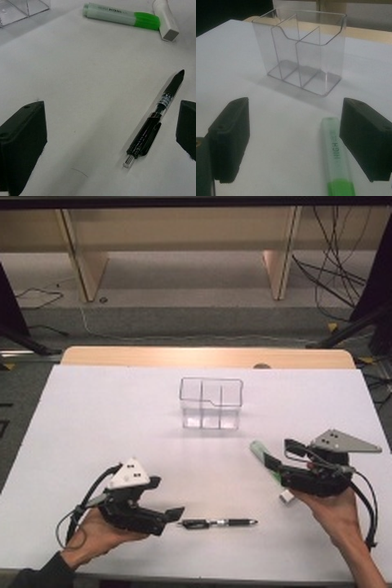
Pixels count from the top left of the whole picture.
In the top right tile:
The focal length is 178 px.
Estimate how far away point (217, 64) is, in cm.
40.1
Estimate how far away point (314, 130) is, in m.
0.230
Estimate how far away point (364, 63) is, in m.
0.315
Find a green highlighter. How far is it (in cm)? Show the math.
Location: (336, 162)
Edges: (323, 159), (346, 155)
Size in the image = sqrt((346 - 323)^2 + (159 - 155)^2) = 23 px
Real size: about 2.5 cm
Depth = focal length * real size / size in the image = 178 * 2.5 / 23 = 19.3 cm
